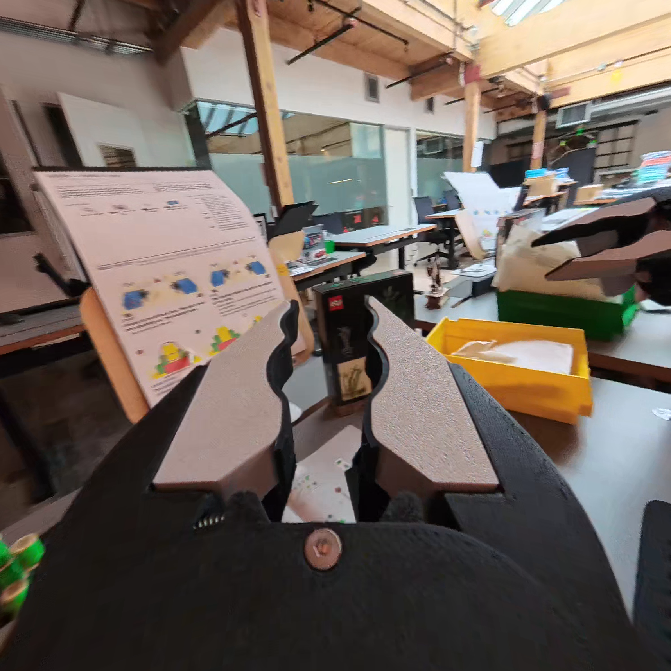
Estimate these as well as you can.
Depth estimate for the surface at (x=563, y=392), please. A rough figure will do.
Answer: 21 inches
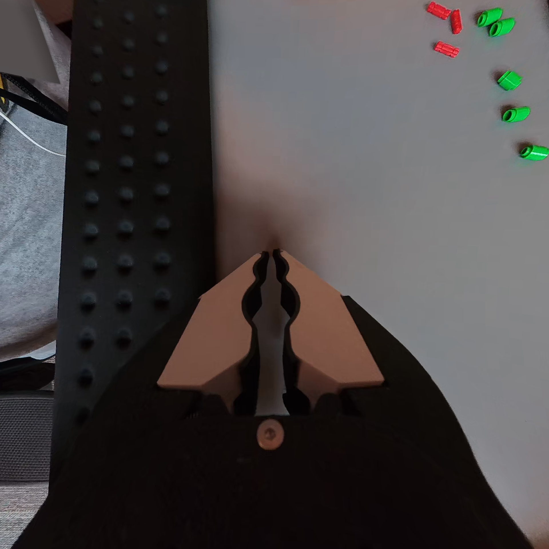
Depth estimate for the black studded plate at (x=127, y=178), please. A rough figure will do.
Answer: 6 inches
